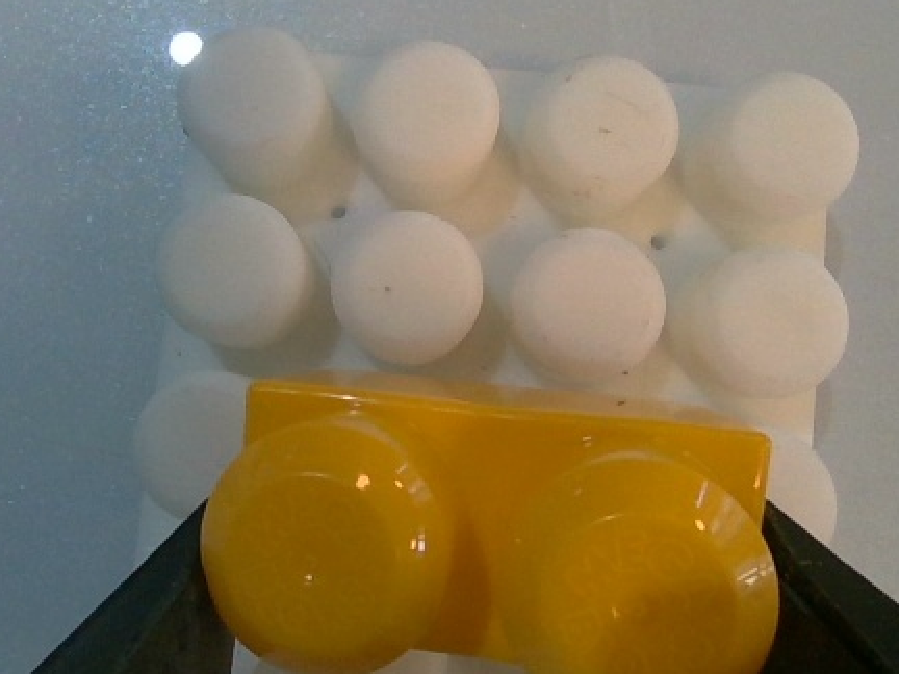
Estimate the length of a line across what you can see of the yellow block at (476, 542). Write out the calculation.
Physical size ≈ 5.5 cm
Edges: (210, 504), (775, 585)
Size in pixels = sqrt((775 - 210)^2 + (585 - 504)^2) = 571 px
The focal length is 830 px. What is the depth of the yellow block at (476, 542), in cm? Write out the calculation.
Distance from the camera = focal length * physical size / size in pixels = 830 * 5.5 / 571 = 8.0 cm
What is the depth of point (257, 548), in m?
0.080
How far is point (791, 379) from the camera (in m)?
0.130
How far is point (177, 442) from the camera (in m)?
0.135
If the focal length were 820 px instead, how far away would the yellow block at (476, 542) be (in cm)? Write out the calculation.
Distance from the camera = focal length * physical size / size in pixels = 820 * 5.5 / 571 = 7.9 cm
